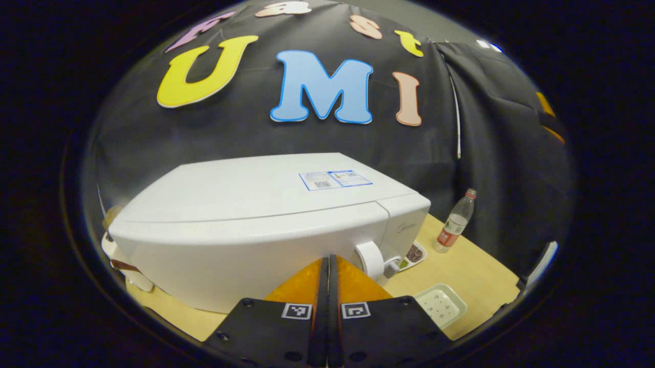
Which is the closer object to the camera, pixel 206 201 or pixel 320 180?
pixel 206 201

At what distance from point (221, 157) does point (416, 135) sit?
77.5cm

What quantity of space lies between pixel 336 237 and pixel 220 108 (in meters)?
0.491

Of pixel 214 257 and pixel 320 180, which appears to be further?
pixel 320 180

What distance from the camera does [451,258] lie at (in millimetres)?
353

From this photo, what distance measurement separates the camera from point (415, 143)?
2.107 feet

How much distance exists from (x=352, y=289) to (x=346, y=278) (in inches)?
0.61

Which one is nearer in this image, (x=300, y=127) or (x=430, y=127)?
(x=300, y=127)

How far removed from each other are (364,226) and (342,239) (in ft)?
0.080

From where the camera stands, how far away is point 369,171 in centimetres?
27.4

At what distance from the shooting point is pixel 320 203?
0.162m

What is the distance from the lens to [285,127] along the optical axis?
45.7cm

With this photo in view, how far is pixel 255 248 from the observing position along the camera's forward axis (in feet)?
0.362

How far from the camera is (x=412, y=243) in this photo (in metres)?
0.208

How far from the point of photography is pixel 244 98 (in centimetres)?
36.7

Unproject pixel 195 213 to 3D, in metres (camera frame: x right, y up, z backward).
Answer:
(-0.128, -0.029, -0.119)

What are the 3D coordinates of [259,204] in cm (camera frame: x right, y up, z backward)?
(-6.7, -1.9, -15.0)

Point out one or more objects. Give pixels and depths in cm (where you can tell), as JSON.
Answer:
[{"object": "wooden table", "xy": [476, 266]}, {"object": "round knob", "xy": [369, 259], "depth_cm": 14.1}, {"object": "white microwave", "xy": [256, 215], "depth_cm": 13.2}, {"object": "white container", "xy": [123, 261]}, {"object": "red label", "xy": [455, 222], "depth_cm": 33.8}]
